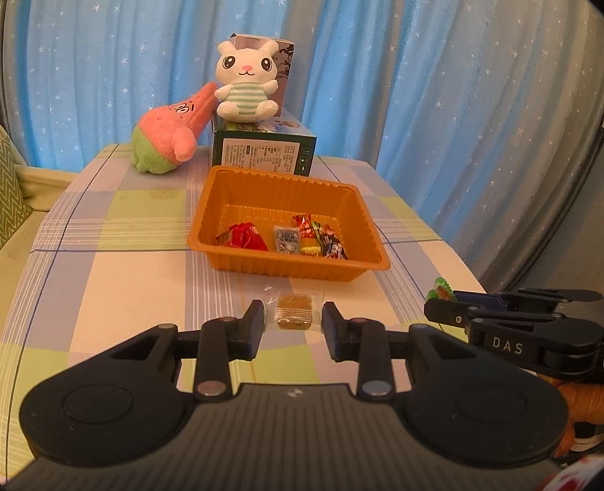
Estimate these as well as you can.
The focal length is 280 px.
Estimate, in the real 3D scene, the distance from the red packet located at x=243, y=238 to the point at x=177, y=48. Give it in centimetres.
70.4
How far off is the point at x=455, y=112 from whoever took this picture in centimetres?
75.0
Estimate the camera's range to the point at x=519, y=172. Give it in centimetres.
85.5
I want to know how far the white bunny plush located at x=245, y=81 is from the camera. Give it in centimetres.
47.0
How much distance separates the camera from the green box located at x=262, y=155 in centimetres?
53.2
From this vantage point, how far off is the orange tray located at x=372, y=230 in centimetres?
43.2
